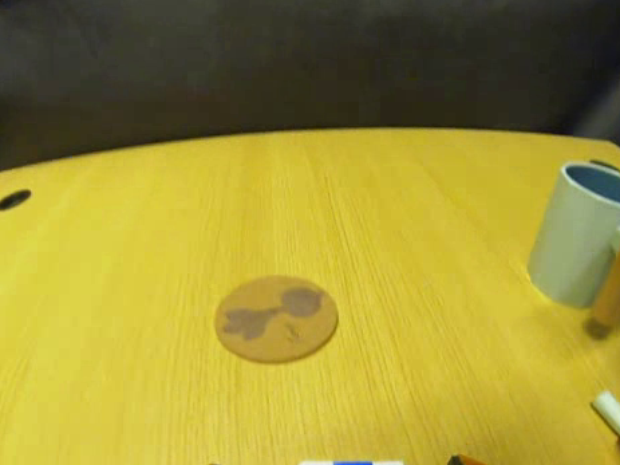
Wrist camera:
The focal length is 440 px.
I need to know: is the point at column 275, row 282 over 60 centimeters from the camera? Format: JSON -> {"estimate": false}
